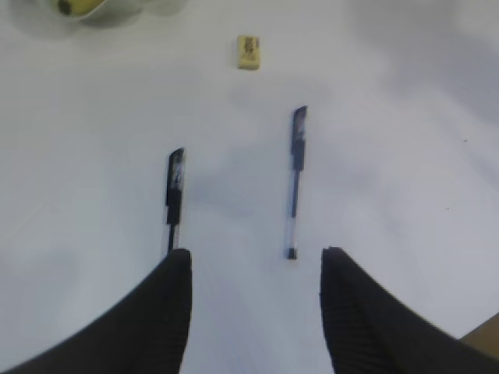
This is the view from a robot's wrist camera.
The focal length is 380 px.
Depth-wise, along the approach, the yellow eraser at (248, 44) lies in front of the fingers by 0.312 m.
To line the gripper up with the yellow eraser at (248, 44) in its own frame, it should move 0.006 m to the left and 0.055 m up.
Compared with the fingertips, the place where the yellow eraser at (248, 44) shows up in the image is higher.
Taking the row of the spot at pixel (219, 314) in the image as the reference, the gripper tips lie above it.
